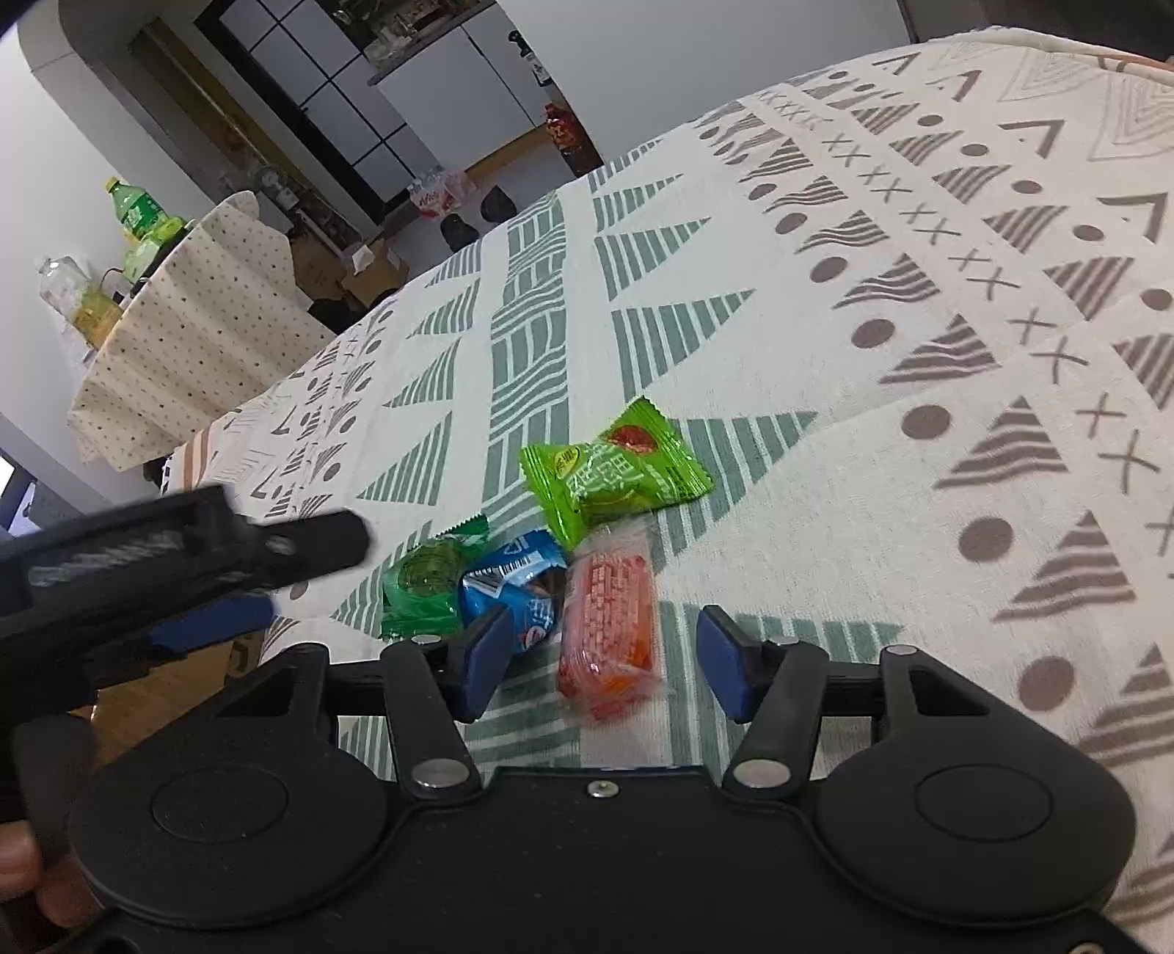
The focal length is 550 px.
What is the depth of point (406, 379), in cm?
37.9
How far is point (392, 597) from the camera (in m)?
0.202
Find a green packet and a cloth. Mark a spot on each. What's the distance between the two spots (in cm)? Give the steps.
Green packet: at (637, 465), depth ≈ 19.2 cm
Cloth: at (890, 286), depth ≈ 19.4 cm
Offset across the image ≈ 13.1 cm
Depth offset = 19.4 - 19.2 = 0.2 cm
Total distance = √(offset across the image² + depth offset²) = √(13.1² + 0.2²) = 13.1 cm
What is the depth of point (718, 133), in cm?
34.9
